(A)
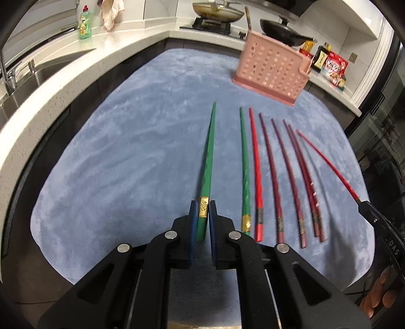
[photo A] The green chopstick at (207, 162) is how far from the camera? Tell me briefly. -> Looks like 17.7 cm.
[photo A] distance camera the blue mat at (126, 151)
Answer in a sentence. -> The blue mat at (126, 151) sits about 17.8 cm away.
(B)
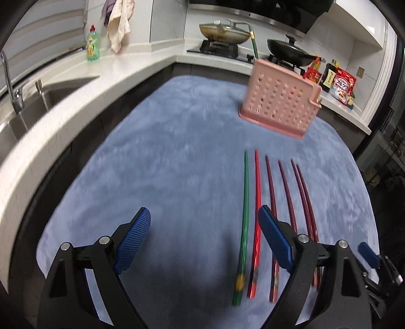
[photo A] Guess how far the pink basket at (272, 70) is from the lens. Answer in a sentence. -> I'd say 29.3 cm.
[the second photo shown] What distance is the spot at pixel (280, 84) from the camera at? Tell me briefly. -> Maybe 26.3 cm.
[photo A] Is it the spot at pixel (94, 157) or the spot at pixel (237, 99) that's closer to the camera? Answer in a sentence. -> The nearer one is the spot at pixel (94, 157).
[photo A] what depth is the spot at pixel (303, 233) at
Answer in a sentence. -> It's roughly 15.7 cm from the lens.
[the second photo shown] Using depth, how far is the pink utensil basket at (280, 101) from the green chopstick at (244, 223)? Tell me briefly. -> About 26.9 cm apart.
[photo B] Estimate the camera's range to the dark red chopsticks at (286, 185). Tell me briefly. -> 23.1 cm or so.
